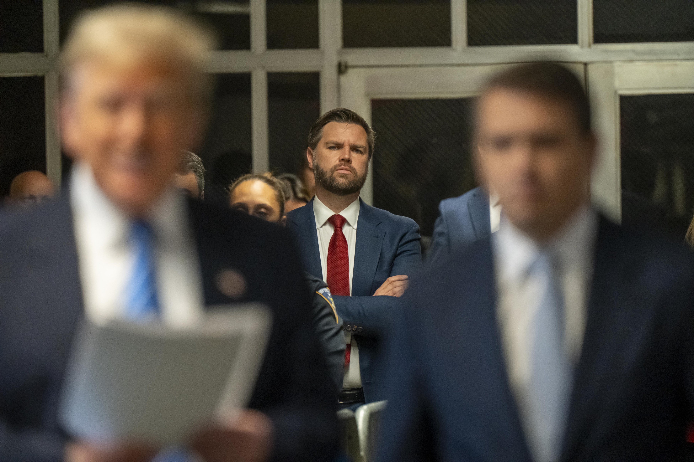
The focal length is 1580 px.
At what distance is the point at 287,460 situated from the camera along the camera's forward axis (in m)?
2.96

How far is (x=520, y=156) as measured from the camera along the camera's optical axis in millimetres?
3160

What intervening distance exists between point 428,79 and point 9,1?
3.35 m

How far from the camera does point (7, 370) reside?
109 inches

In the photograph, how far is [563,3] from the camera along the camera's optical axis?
12.5 meters

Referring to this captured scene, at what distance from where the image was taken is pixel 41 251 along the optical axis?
2908 millimetres

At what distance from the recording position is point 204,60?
2.99 metres

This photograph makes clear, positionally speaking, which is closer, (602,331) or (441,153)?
(602,331)

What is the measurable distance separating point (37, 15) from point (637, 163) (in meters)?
4.89

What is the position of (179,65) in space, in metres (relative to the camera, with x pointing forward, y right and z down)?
(2.84, -0.30, -0.30)

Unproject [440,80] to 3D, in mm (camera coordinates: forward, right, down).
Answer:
(12516, 742, -1192)

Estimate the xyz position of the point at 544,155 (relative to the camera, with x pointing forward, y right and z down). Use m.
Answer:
(3.18, 0.40, -0.15)

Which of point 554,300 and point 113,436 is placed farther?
point 554,300

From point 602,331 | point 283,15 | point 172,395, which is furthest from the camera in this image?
point 283,15

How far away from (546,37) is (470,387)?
31.6ft

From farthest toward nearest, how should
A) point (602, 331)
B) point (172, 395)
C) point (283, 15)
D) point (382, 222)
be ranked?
point (283, 15), point (382, 222), point (602, 331), point (172, 395)

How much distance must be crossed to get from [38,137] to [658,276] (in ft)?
32.5

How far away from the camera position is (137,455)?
2494 millimetres

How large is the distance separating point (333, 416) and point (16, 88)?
9773mm

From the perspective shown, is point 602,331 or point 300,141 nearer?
point 602,331

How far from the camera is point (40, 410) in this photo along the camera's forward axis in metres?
2.80

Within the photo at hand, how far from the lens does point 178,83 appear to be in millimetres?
2826

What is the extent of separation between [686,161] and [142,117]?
1028 centimetres
